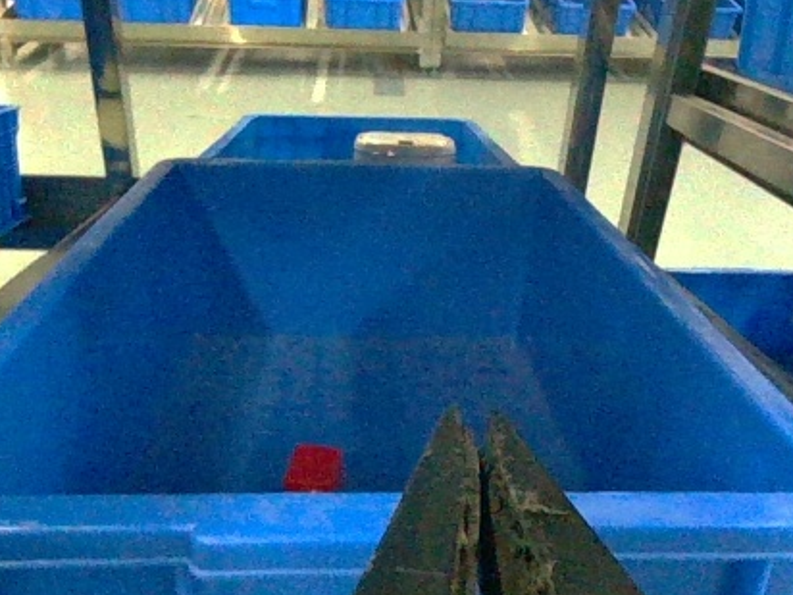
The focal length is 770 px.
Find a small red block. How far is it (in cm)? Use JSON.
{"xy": [314, 468], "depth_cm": 49.0}
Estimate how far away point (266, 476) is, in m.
0.541
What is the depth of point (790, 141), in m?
0.784
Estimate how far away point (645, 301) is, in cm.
45.3
